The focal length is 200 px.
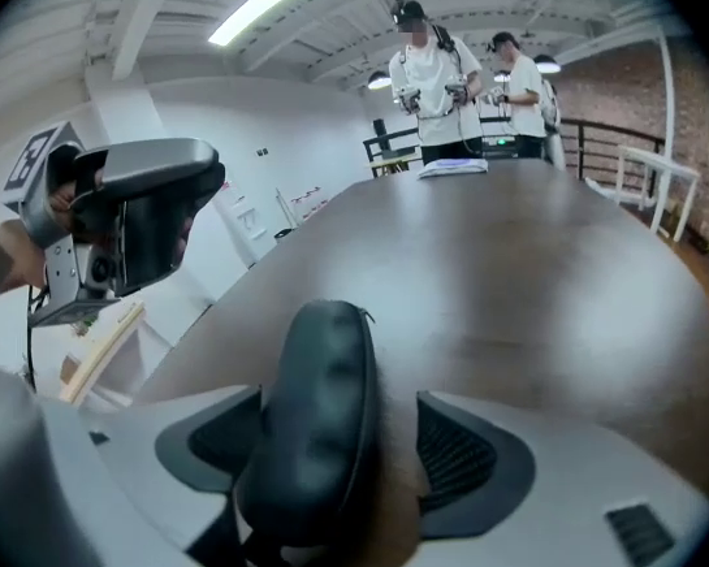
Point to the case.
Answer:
[315,418]

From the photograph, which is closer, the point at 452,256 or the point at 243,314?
the point at 452,256

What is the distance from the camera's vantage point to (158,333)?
4.447 ft

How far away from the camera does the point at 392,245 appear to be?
11.81 inches

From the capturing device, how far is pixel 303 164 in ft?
10.25

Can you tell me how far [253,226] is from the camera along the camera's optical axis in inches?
82.28

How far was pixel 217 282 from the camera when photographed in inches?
71.36

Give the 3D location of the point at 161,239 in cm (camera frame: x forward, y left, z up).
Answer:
(11.7, 15.6, 3.8)

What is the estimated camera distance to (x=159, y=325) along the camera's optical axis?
1394mm

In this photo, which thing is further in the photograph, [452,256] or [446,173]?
[446,173]

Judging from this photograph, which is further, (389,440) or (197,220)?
(197,220)

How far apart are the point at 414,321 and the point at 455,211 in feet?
0.86

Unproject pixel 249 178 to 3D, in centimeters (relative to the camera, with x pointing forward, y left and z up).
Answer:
(228.2, 140.6, 144.4)

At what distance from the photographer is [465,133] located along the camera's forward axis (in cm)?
84.3

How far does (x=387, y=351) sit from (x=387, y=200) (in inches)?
17.19

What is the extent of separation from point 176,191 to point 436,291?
0.806ft

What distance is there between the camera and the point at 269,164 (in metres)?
2.54

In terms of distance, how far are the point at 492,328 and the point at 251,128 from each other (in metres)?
3.42
